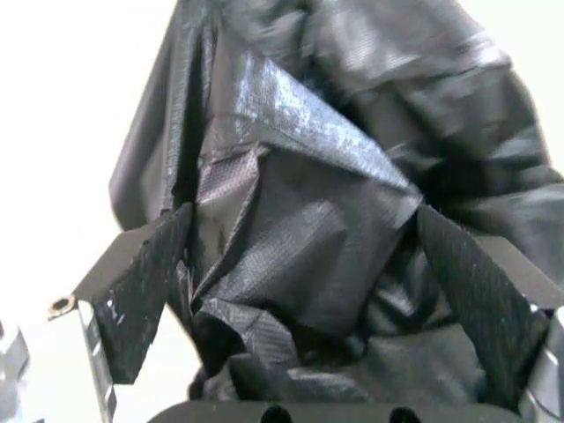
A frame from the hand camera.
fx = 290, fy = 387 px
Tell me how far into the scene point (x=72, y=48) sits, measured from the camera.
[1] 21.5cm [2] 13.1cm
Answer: [1] 21.5cm
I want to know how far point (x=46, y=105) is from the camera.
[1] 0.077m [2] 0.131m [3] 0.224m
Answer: [3] 0.224m
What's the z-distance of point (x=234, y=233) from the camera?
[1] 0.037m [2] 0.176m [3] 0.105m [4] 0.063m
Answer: [3] 0.105m
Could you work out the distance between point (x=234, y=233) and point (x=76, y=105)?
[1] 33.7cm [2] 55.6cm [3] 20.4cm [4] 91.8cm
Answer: [3] 20.4cm
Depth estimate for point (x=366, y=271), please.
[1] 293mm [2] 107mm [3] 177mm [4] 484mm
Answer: [2] 107mm
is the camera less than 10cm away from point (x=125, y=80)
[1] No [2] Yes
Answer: [1] No
